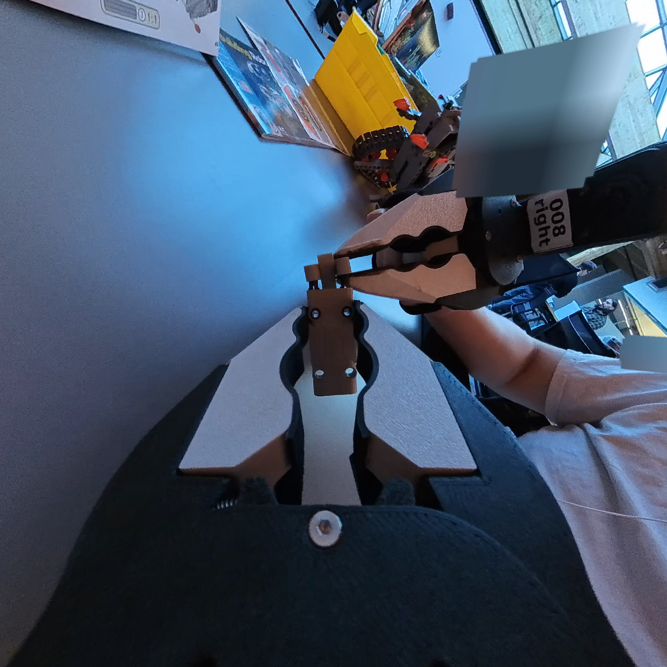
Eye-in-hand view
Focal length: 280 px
**Tell me which of the brown hinge at (x=334, y=346) and the yellow box at (x=364, y=83) sits nearer to the lens.**
the brown hinge

**The tracked toy model at (x=396, y=151) or the point at (x=528, y=27): which one is nearer the camera?**
the tracked toy model at (x=396, y=151)

**Is the grey table at (x=144, y=216) less than 10 cm out from the lens?**
nope

**Of the two, the point at (x=654, y=325) and the point at (x=304, y=333), which is closest to the camera?**
the point at (x=304, y=333)

